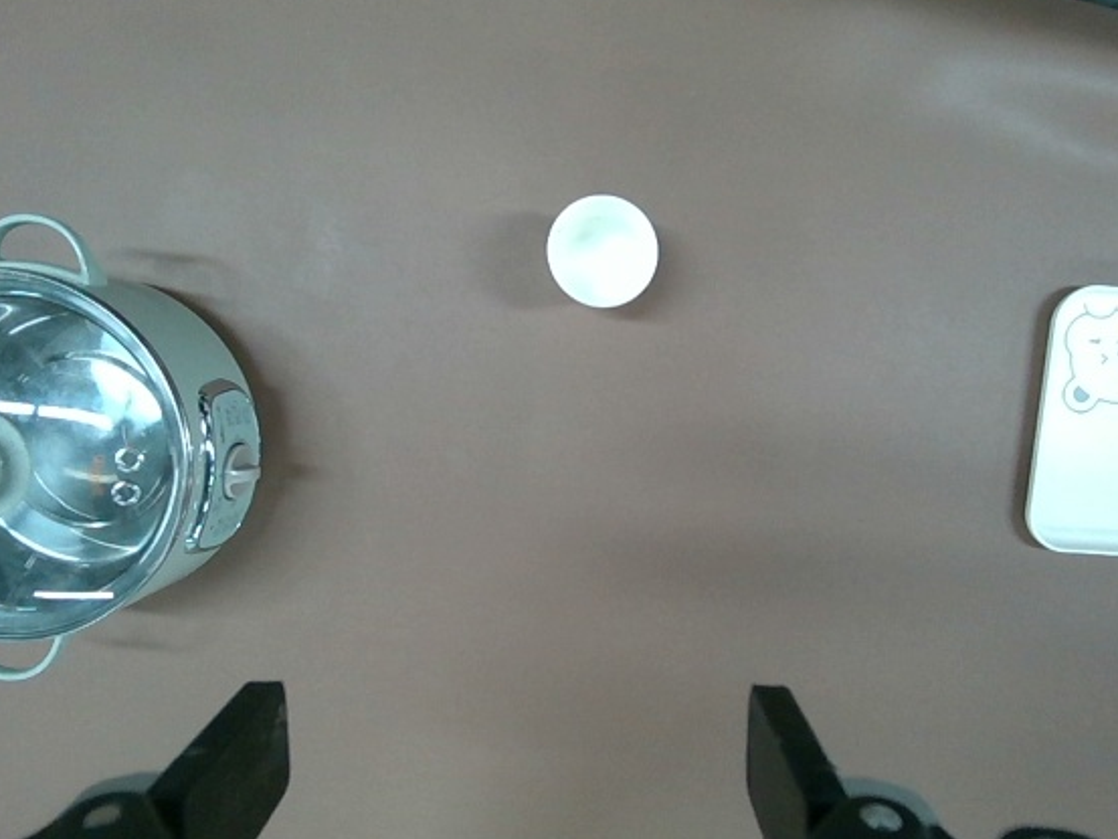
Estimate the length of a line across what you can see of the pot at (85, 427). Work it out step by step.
Real span: about 24.8 cm
Edge pixels: (86, 245), (86, 625)
Span in the image = 625 - 245 = 380 px
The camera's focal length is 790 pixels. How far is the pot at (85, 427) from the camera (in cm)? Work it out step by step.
Distance = focal length * real span / span in the image = 790 * 24.8 / 380 = 51.6 cm
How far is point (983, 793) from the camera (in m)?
0.680
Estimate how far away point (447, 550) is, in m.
0.648
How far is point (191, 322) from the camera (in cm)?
58.3
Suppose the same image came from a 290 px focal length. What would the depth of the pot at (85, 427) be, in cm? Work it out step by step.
Distance = focal length * real span / span in the image = 290 * 24.8 / 380 = 18.9 cm
